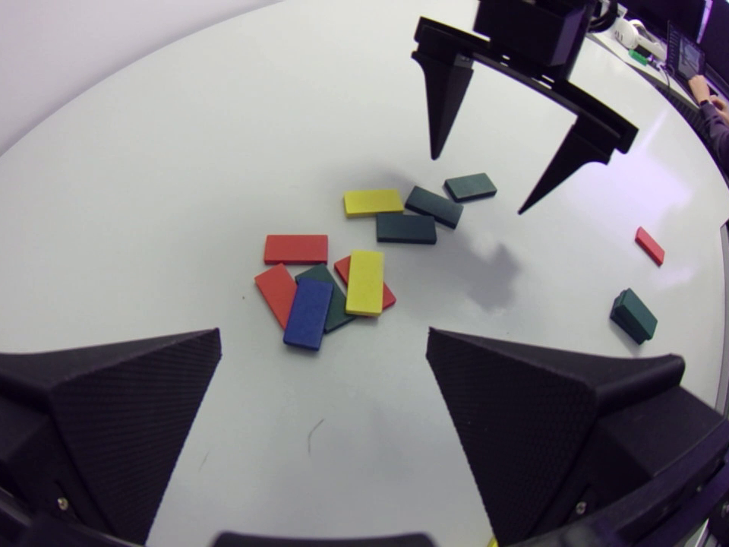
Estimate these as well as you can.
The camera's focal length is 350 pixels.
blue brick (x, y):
(307,313)
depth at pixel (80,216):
0.227 metres
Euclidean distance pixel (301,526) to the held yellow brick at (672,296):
No held yellow brick in this image
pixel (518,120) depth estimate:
0.336 metres
